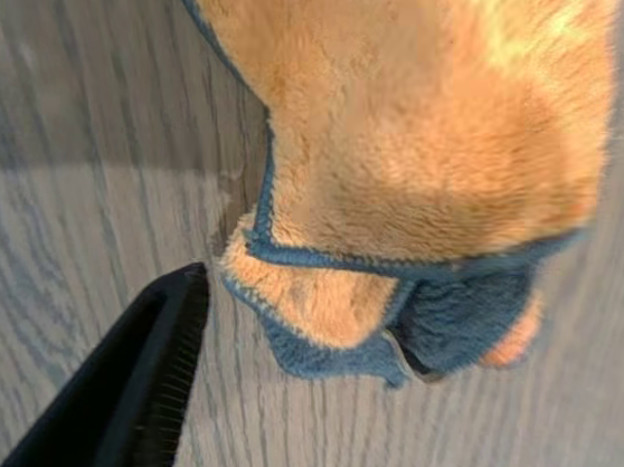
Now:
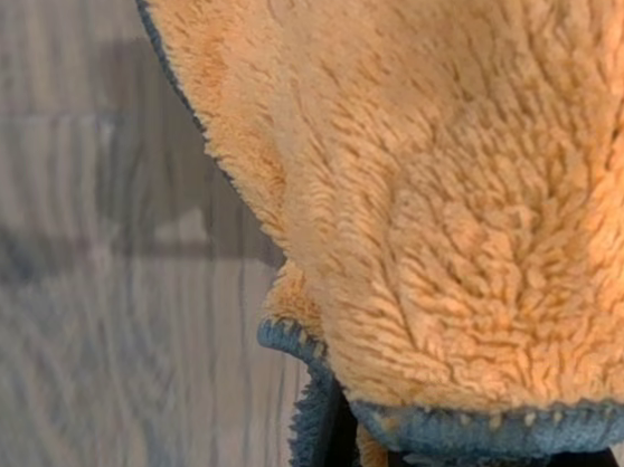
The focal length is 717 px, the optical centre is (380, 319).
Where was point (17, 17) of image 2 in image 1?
out of view
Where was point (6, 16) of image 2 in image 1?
out of view
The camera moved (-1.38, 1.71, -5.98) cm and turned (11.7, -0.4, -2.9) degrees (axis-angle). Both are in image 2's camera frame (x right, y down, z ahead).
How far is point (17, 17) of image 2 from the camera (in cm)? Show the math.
In image 1: out of view, so can't triangulate
Depth by eye ≈ 21.2 cm
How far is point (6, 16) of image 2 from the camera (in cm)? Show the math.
In image 1: out of view, so can't triangulate
Depth by eye ≈ 21.2 cm
